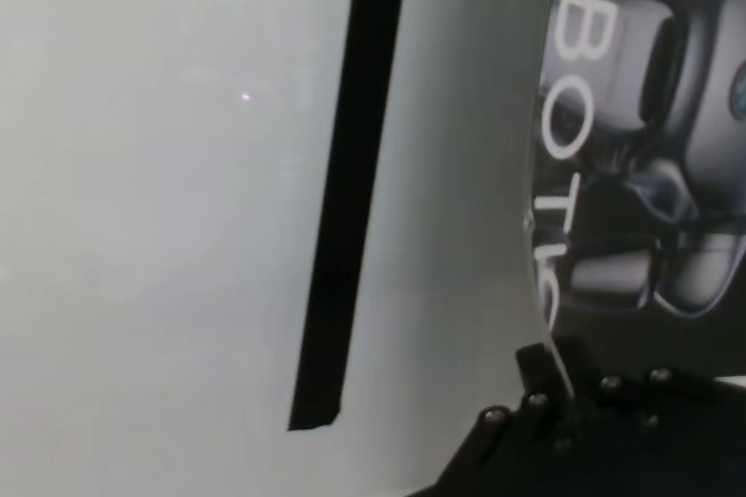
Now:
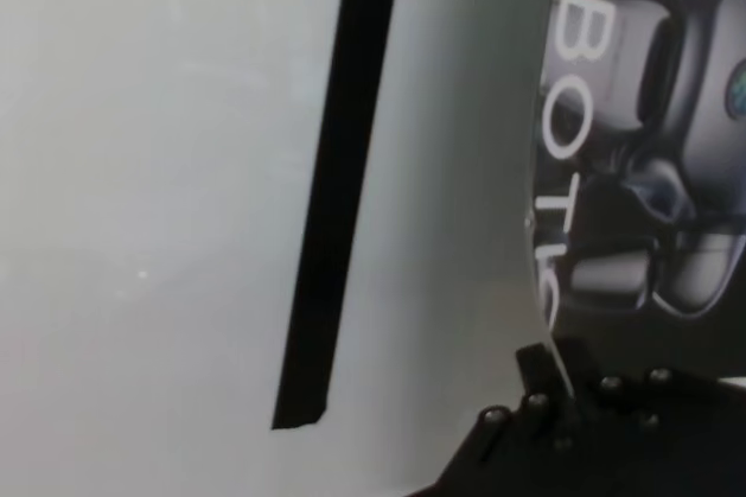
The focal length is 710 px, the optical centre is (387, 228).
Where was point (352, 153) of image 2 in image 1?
[366, 161]
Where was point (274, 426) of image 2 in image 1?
[290, 427]
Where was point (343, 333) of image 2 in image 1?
[356, 337]
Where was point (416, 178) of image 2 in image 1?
[428, 185]
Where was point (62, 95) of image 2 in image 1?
[90, 105]
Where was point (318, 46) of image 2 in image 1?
[333, 58]
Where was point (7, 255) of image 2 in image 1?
[36, 260]
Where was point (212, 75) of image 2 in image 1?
[233, 85]
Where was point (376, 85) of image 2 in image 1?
[389, 95]
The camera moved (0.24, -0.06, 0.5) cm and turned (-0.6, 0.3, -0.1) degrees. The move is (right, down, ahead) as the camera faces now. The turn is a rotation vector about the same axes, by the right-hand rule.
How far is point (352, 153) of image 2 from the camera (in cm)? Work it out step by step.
Match in image 1: (366, 161)
Lens distortion: small
Corrected for the turn = (366, 161) rotated by (0.6, -0.3, 0.1) degrees = (362, 153)
Parallax in x = 362 - 352 = 10 px
Pixels from centre = 362 - 387 = -25 px
Depth = (focal length * move right - pixels from centre * move ahead) / parallax = (710 * 0.24 - (-25) * 0.5) / 10 = (170.4 - (-12.5)) / 10 = 182.9 / 10 = 18.3 cm
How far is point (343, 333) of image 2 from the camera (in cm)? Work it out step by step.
Match in image 1: (356, 337)
Lens distortion: small
Corrected for the turn = (356, 337) rotated by (0.6, -0.3, 0.1) degrees = (352, 329)
Parallax in x = 352 - 343 = 9 px, too small to triangulate
Depth ~ 20.1 cm
